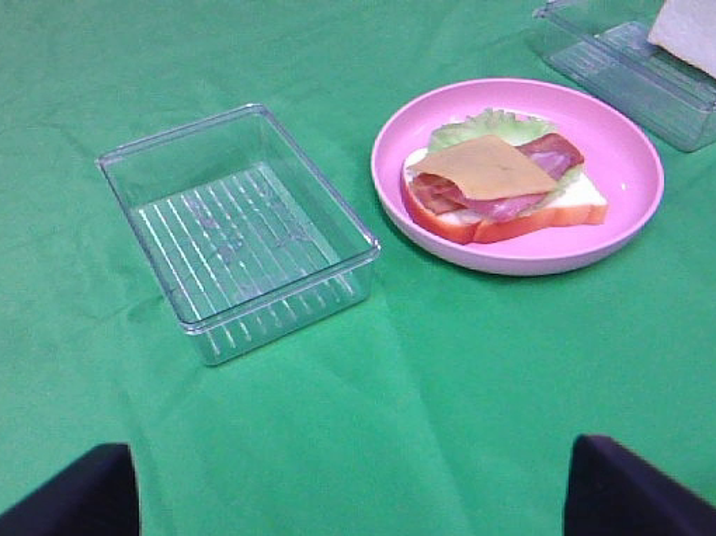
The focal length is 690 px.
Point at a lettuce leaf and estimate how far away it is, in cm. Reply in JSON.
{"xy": [500, 122], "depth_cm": 54.8}
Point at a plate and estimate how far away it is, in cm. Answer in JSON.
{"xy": [625, 169], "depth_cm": 52.9}
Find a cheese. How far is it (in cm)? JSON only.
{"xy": [485, 167], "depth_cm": 50.7}
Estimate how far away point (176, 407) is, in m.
0.42
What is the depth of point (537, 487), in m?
0.38
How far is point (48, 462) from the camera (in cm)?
39.8
